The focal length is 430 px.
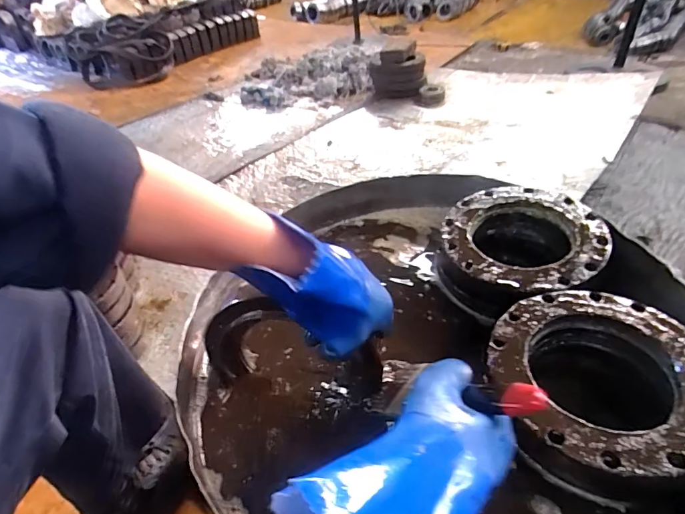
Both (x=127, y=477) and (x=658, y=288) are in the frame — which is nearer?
(x=658, y=288)

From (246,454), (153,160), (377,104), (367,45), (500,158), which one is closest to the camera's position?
(153,160)

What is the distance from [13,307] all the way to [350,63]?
1939 millimetres

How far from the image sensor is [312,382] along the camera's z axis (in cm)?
49.7

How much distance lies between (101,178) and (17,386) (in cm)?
29.4

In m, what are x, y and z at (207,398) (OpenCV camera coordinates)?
(-0.156, 0.163, 0.493)

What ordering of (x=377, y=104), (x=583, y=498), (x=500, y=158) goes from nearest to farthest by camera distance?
(x=583, y=498) < (x=500, y=158) < (x=377, y=104)

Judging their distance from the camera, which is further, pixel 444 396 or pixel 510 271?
pixel 510 271

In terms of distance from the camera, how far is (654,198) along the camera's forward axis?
119.2cm

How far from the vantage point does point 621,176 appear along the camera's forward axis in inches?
50.15

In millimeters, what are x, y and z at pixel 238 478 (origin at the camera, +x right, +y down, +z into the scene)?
(-103, 220, 424)

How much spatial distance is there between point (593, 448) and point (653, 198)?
3.663ft

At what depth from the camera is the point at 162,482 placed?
2.215ft

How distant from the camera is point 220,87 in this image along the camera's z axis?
2.255 metres

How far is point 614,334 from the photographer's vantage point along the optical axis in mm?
443

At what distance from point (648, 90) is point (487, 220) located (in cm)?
132.8

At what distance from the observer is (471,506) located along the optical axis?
0.263 metres

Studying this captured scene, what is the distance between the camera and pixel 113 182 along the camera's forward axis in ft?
0.844

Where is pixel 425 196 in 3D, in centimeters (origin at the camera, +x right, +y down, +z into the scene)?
(13.8, -10.0, 71.0)

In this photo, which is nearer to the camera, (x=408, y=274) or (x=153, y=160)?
(x=153, y=160)

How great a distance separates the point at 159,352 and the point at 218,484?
58.3 centimetres

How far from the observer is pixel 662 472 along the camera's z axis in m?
0.330
